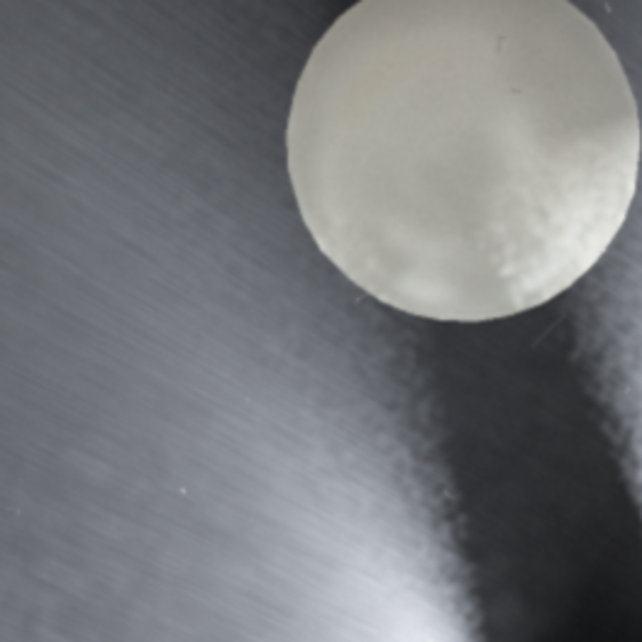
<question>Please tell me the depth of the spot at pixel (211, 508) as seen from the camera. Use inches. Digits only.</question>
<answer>11.6</answer>
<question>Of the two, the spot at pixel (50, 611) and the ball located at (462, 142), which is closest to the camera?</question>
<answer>ball located at (462, 142)</answer>
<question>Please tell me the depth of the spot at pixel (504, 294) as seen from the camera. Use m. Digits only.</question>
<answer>0.170</answer>
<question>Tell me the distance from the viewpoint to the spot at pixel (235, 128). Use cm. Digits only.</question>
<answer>22.5</answer>
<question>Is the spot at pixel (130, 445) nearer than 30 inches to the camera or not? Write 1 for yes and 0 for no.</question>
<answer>1</answer>
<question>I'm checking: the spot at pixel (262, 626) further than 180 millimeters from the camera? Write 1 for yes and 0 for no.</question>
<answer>1</answer>
